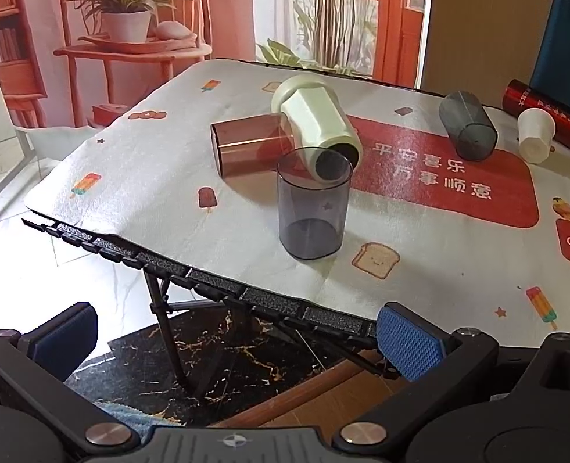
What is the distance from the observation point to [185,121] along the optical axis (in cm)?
63.0

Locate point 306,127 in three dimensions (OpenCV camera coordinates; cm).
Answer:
(2.6, -12.2, 50.2)

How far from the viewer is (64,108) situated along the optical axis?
1.15 meters

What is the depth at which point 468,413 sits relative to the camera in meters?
0.07

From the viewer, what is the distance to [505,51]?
781 millimetres

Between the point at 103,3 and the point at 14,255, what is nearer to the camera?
the point at 103,3

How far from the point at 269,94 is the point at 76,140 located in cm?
83.3

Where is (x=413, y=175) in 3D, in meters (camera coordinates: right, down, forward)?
(0.168, -0.071, 0.544)

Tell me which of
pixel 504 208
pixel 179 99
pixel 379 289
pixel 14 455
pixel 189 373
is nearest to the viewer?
pixel 14 455

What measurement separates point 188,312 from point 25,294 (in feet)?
1.47

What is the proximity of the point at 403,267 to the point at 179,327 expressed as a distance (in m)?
0.66

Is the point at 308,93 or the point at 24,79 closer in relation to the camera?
the point at 308,93

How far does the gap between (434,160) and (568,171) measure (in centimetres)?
23.4

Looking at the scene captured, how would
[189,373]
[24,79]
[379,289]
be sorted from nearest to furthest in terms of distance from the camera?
[379,289]
[189,373]
[24,79]

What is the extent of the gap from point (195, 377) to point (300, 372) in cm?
21.9

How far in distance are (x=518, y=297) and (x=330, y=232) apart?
0.21 m

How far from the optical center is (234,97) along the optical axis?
69.5 centimetres

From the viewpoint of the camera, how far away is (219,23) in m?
0.93

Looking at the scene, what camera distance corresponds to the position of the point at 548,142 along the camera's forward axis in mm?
547

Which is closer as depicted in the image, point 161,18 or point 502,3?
point 502,3

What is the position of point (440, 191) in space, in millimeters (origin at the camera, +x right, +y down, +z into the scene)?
(195, -47, 518)

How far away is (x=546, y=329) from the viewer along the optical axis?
1.201ft

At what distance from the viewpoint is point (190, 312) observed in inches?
38.53
